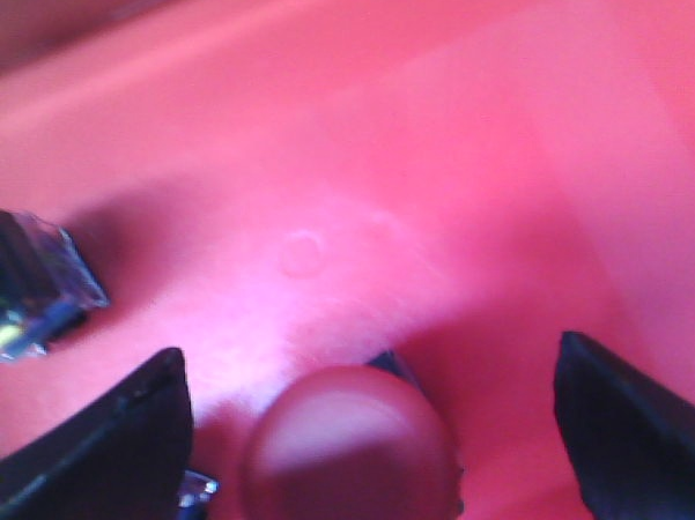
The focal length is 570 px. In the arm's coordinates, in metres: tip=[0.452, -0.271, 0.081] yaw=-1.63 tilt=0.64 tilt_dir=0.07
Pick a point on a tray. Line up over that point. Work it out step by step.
Tray: at (463, 140)
Spot straight below the gripper: (381, 385)
Error right in the image: about 0.024 m
Error up in the image: about 0.075 m
Image right, in the arm's axes = (cos(yaw), sin(yaw)) = (cos(-1.63), sin(-1.63)) = (-0.059, -0.998)
Image up, in the arm's axes = (-sin(yaw), cos(yaw)) = (0.998, -0.059)
Move = error right * image right + error up * image up = 0.024 * (-0.059, -0.998) + 0.075 * (0.998, -0.059) = (0.073, -0.028) m
Goal = tip + move = (0.452, -0.271) + (0.073, -0.028) = (0.525, -0.299) m
Distance to move = sqrt(0.073^2 + (-0.028)^2) = 0.078 m
Lined up before moving (within 0.02 m)? 0.078 >= 0.02, so no
